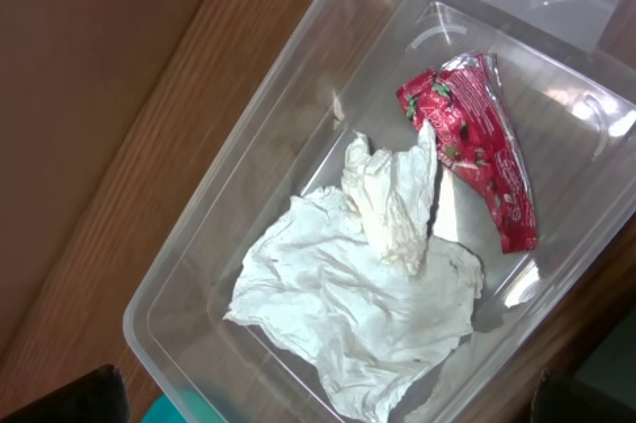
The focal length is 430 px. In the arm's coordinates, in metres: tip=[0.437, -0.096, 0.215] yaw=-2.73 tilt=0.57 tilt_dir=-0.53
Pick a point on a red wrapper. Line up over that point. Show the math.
Red wrapper: at (450, 97)
Where the gripper would land: (438, 293)
Error right in the picture ≈ 0.009 m
Error up in the picture ≈ 0.130 m
Picture right, in the arm's axes = (cos(yaw), sin(yaw)) = (cos(-2.73), sin(-2.73)) = (-0.916, -0.400)
Picture up, in the arm's axes = (-sin(yaw), cos(yaw)) = (0.400, -0.916)
Move = error right * picture right + error up * picture up = 0.009 * (-0.916, -0.400) + 0.130 * (0.400, -0.916) = (0.044, -0.123) m
Goal = tip + move = (0.437, -0.096) + (0.044, -0.123) = (0.481, -0.219) m
Distance to move = sqrt(0.044^2 + (-0.123)^2) = 0.131 m
Lined up already (within 0.02 m)? 0.131 >= 0.02, so no
